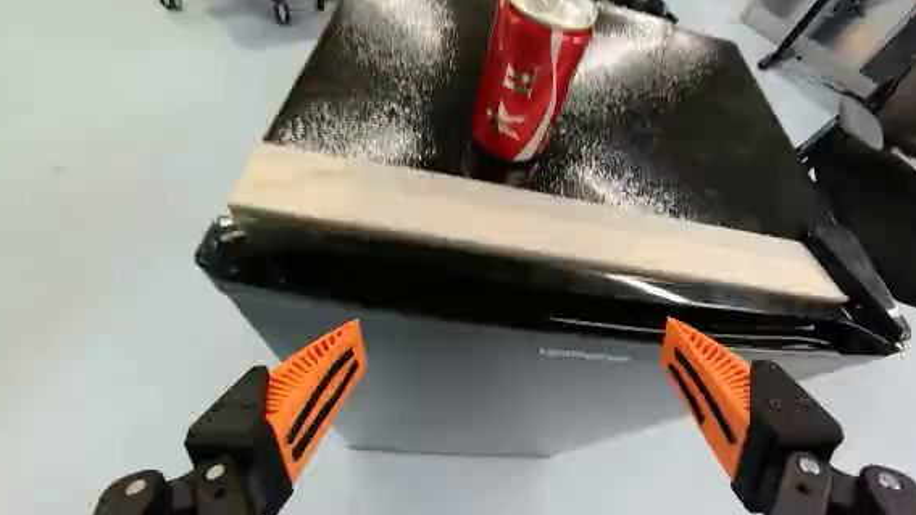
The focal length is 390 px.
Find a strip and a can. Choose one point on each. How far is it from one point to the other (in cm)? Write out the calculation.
Strip: at (515, 223), depth ≈ 24.8 cm
Can: at (531, 79), depth ≈ 23.0 cm
Difference in the image plane ≈ 8.5 cm
Depth difference = 24.8 - 23.0 = 1.8 cm
Distance = √(difference in the image plane² + depth difference²) = √(8.5² + 1.8²) = 8.7 cm
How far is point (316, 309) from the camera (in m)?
0.220
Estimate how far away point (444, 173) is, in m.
0.257
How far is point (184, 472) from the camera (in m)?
0.727
